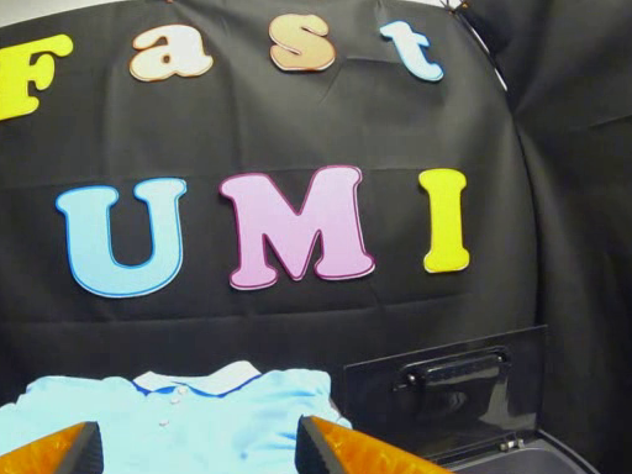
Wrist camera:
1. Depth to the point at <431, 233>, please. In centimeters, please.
I'd estimate 110 cm.
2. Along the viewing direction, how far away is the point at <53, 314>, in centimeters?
Somewhere near 83 cm.
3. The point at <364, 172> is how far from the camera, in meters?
Maybe 1.08 m.
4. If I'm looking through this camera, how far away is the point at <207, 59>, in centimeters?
That's 102 cm.
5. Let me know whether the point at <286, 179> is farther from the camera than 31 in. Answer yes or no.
Yes.
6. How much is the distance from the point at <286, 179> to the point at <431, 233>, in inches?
Just about 17 in.
